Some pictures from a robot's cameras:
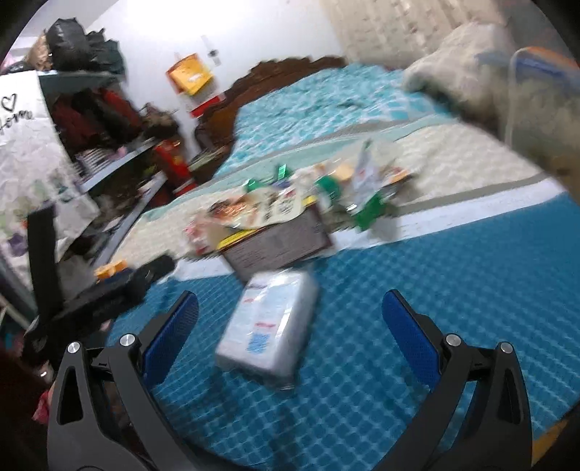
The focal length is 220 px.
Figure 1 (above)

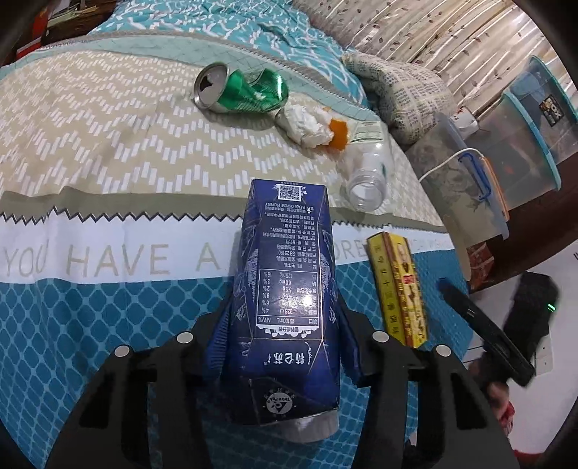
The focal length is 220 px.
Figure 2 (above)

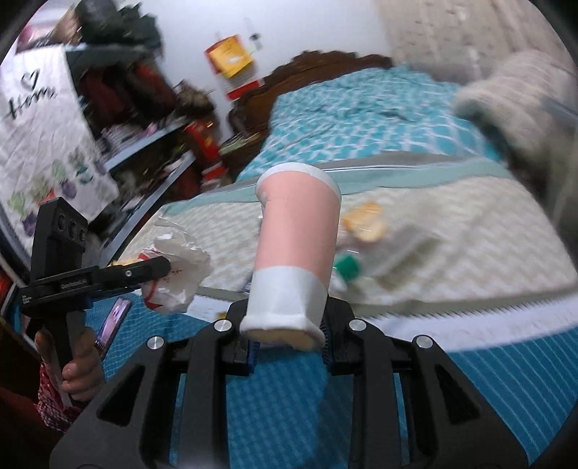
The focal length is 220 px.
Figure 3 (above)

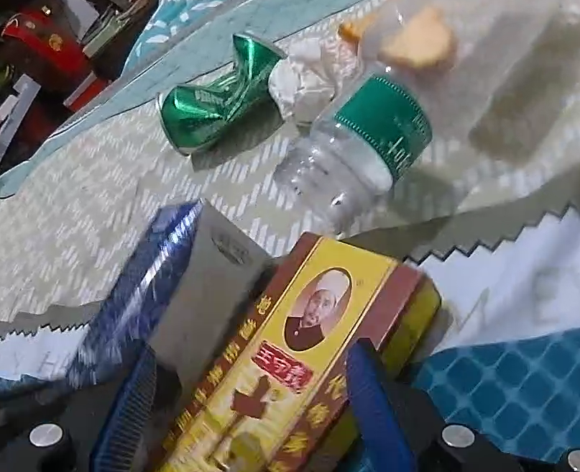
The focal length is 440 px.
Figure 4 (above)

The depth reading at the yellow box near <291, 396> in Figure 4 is 0.135 metres.
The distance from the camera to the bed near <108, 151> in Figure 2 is 0.119 metres.
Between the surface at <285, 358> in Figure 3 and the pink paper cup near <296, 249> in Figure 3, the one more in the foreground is the pink paper cup near <296, 249> in Figure 3.
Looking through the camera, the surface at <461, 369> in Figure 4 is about 0.135 metres away.
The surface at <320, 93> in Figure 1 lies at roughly 1.611 metres from the camera.
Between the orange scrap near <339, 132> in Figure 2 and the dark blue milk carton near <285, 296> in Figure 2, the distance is 0.234 metres.
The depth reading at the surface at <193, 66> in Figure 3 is 1.712 metres.
